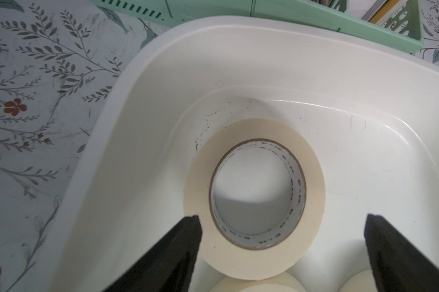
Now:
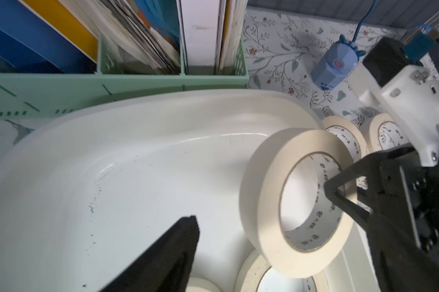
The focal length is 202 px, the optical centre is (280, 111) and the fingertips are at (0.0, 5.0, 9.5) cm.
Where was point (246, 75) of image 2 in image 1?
[420, 40]
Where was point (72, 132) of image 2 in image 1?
[218, 39]
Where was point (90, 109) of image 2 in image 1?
[245, 19]
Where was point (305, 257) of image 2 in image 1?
out of view
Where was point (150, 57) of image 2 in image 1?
out of view
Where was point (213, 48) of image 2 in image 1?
out of view
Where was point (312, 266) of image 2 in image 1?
out of view
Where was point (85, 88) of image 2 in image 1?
out of view
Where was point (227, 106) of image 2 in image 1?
[385, 72]
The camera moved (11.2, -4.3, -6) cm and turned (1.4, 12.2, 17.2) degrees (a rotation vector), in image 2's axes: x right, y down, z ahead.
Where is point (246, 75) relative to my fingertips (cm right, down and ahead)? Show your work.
Match in image 1: (420, 40)
Lens distortion: small
Without the rotation = (420, 40) rotated by (-1.4, -12.2, -17.2) degrees = (341, 24)
Disparity in x = 341 − 246 = 95 px
Pixels from centre = 341 − 280 = 61 px
Depth = (focal length × move right − pixels from centre × move ahead) / disparity = (202 × 11.2 − 61 × (-6)) / 95 = (2262.4 − (-366)) / 95 = 2628.4 / 95 = 27.7 cm
Right of the camera ≈ -4.6 cm
Down from the camera ≈ -4.6 cm
Offset = (right, down, depth) − fingertips = (-4.6, -4.6, 27.7) − (0.0, 5.0, 9.5) = (-4.6, -9.6, 18.2) cm
Is that point where the fingertips would close? no
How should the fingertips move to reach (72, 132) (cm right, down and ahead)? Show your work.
Match in image 1: (218, 39)
Lens distortion: small
Without the rotation = (218, 39) rotated by (-1.4, -12.2, -17.2) degrees = (148, 68)
Disparity in x = 148 − 72 = 76 px
Pixels from centre = 148 − 280 = -132 px
Depth = (focal length × move right − pixels from centre × move ahead) / disparity = (202 × 11.2 − (-132) × (-6)) / 76 = (2262.4 − 792) / 76 = 1470.4 / 76 = 19.3 cm
Right of the camera ≈ -19.9 cm
Down from the camera ≈ 1.8 cm
Offset = (right, down, depth) − fingertips = (-19.9, 1.8, 19.3) − (0.0, 5.0, 9.5) = (-19.9, -3.2, 9.8) cm
Is that point where the fingertips would close? no
